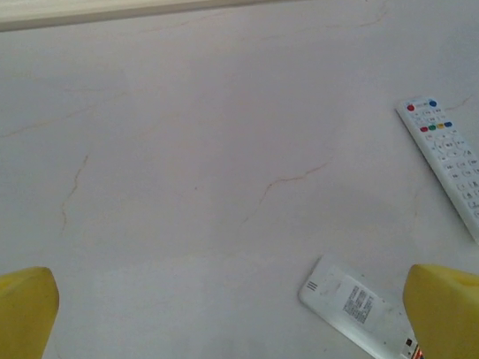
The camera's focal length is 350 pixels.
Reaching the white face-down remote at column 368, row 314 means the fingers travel 0.125 m right, 0.188 m down and 0.146 m forward.
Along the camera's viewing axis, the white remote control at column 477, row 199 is 0.354 m out.
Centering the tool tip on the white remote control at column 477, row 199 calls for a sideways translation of 0.258 m right.
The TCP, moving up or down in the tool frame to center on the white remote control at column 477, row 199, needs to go 0.123 m down.
